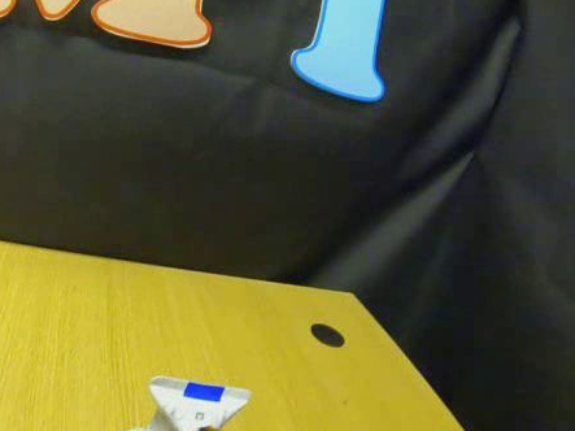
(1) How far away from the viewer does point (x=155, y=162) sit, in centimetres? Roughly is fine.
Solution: 55 centimetres
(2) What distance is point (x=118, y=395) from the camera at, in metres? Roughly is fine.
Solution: 0.33 metres
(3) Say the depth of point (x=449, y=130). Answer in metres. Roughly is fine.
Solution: 0.77 metres
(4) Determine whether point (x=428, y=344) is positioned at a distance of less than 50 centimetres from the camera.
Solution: no
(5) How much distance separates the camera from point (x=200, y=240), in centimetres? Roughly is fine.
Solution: 64 centimetres
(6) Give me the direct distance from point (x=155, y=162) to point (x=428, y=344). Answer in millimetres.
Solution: 681 millimetres
